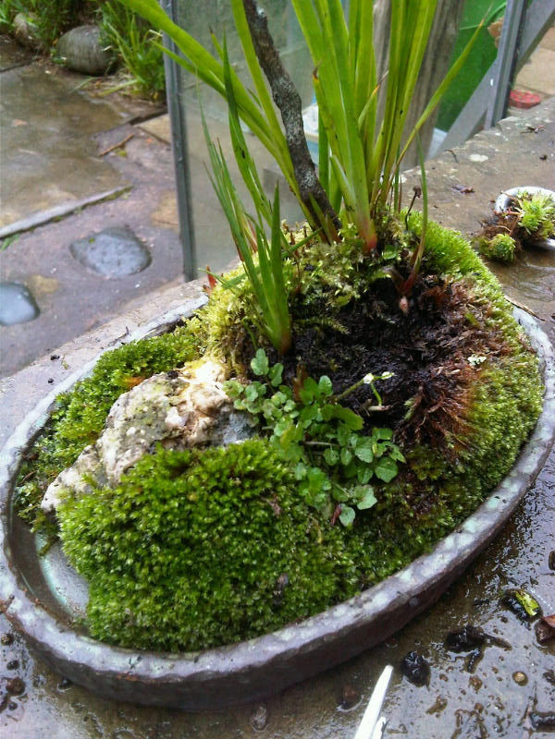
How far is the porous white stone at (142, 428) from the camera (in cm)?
31.6
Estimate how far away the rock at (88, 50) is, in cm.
160.7
